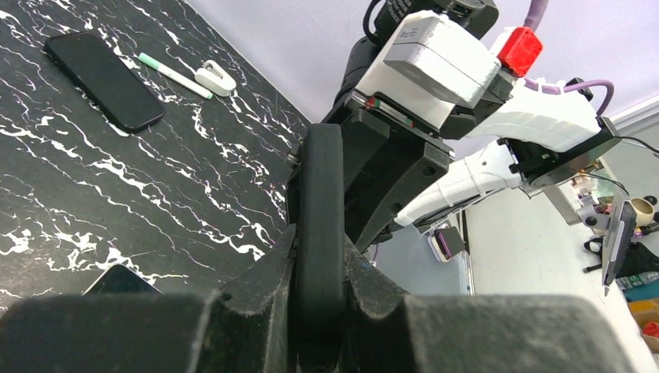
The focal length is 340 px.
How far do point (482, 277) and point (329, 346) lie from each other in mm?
3046

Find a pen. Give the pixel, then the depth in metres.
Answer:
[175,76], 0.549 metres

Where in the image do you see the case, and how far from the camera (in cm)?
(321, 195), 9.7 cm

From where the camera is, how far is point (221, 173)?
537 mm

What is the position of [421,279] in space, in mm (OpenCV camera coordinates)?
(221, 225, 825)

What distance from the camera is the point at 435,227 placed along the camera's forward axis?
3.181 ft

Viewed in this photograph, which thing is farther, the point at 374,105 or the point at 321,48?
the point at 321,48

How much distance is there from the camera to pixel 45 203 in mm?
351

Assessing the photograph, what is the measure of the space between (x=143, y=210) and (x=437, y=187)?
1.362 feet

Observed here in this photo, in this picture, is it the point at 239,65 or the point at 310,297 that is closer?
the point at 310,297

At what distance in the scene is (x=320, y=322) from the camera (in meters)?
0.083

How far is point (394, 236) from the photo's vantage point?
822 millimetres

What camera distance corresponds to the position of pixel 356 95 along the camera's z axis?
0.662ft

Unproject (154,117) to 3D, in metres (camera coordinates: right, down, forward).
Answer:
(-0.253, -0.100, 0.484)

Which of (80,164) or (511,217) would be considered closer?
(80,164)

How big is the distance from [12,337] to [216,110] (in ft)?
1.977

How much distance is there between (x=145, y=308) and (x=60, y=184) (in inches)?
17.26

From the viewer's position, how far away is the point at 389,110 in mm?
202

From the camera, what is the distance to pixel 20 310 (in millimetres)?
33
